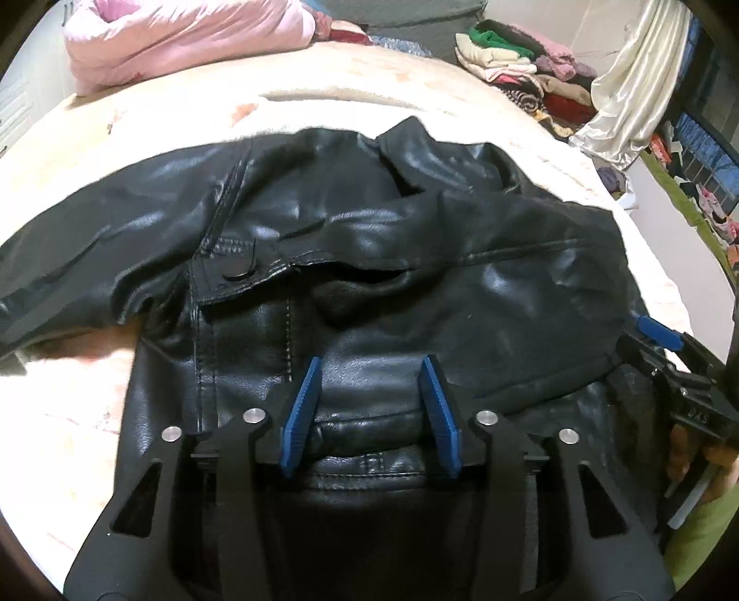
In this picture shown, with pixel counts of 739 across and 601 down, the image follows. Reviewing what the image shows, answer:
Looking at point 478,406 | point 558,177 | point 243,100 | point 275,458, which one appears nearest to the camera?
point 275,458

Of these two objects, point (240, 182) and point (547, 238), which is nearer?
point (240, 182)

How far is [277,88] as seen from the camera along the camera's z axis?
11.75 inches

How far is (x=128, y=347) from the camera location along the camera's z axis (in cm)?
10.8

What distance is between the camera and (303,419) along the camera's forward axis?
0.084m

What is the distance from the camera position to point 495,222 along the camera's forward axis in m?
0.190

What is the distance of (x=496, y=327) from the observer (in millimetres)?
164

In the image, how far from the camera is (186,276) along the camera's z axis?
0.125 m

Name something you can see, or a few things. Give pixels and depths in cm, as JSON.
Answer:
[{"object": "black leather jacket", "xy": [370, 259], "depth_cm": 13.7}]

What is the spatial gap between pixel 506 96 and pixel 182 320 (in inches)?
66.67

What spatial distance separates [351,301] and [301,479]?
82 mm

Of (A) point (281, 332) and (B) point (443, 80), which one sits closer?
(A) point (281, 332)

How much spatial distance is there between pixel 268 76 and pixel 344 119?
0.683 feet

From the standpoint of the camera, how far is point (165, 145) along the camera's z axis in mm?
212

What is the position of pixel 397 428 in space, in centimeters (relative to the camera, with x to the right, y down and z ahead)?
(1.2, 5.8, 11.3)

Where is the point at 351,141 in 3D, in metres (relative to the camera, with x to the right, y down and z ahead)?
(-0.017, -0.146, 0.240)

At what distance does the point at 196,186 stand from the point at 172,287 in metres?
0.081

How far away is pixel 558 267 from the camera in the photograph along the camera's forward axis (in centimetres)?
19.7
